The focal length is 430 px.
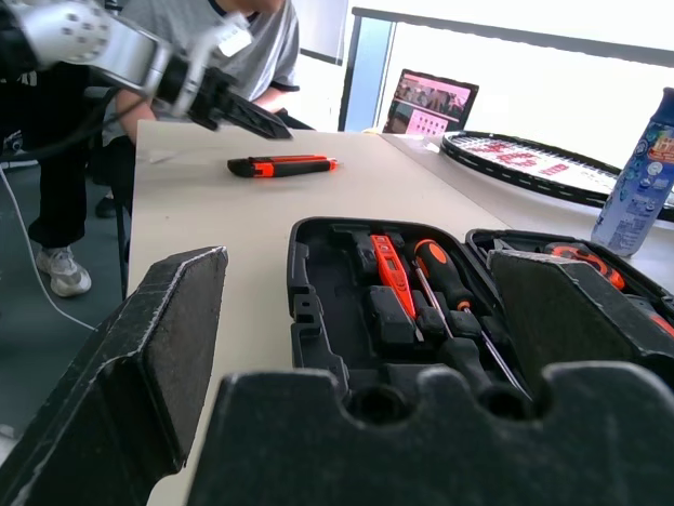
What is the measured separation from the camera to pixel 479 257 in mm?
340

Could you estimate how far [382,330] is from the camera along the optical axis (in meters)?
0.26

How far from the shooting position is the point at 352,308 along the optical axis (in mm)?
287

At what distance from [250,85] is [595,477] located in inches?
39.09

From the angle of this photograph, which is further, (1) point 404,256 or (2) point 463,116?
(2) point 463,116

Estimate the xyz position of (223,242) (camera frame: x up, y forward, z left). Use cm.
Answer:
(0.9, 35.4, 9.4)

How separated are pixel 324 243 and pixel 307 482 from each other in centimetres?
31.3

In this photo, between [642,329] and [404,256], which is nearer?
[642,329]

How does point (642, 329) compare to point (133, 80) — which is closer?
point (642, 329)

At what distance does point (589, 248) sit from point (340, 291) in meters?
0.25

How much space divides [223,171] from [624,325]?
1.557 feet

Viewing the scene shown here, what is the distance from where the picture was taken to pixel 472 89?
3.297 ft

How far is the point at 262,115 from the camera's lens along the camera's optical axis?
0.45 m

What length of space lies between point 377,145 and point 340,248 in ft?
1.36

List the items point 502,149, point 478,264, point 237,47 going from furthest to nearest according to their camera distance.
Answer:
point 502,149 > point 237,47 > point 478,264

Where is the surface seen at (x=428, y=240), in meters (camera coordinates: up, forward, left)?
(0.011, 0.362, -0.077)

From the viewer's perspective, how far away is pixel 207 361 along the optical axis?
0.08m

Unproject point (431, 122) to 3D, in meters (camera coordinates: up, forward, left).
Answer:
(0.351, 1.145, -0.253)

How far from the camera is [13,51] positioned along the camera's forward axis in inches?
12.47

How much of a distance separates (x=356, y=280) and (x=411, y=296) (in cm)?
4.4

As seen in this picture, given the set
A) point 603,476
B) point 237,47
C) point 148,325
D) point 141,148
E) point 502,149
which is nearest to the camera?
point 603,476

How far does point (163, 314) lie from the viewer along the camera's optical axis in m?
0.06

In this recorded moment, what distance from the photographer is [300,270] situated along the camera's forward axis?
0.29 m
